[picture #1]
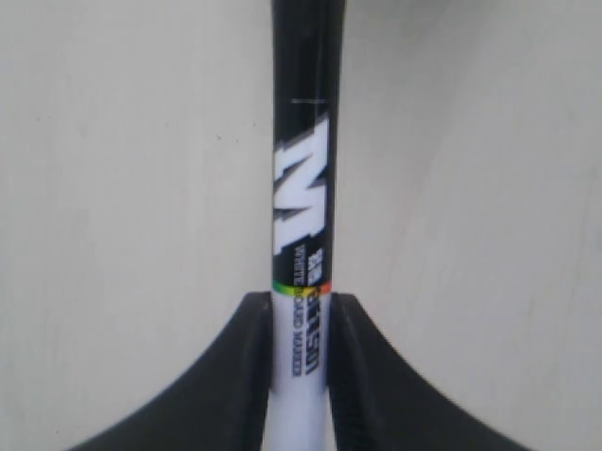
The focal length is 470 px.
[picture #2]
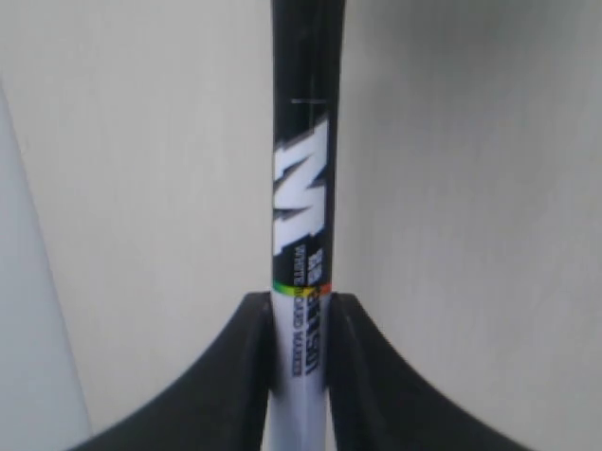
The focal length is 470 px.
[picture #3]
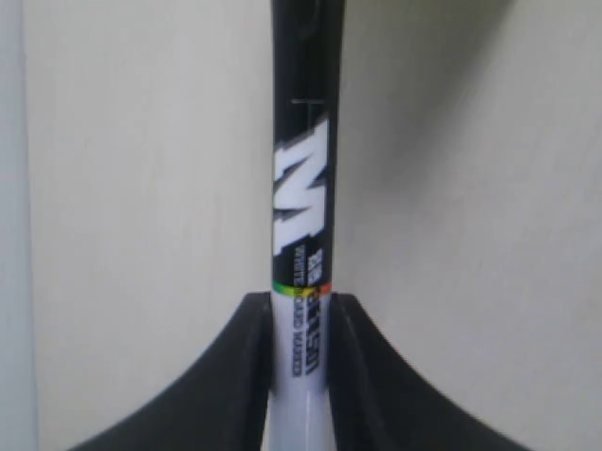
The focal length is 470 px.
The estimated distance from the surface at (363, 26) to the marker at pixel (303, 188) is 2.8 inches.
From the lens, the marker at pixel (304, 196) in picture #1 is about 3.5 inches away.
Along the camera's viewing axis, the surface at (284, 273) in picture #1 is 3.8 inches out.
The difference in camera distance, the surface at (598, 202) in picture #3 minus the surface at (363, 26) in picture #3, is -1.2 inches.
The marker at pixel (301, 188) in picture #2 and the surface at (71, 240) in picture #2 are 9.1 inches apart.
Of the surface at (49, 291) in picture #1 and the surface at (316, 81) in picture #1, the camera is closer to the surface at (316, 81) in picture #1.
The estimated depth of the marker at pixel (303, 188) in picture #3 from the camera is 3.5 inches.
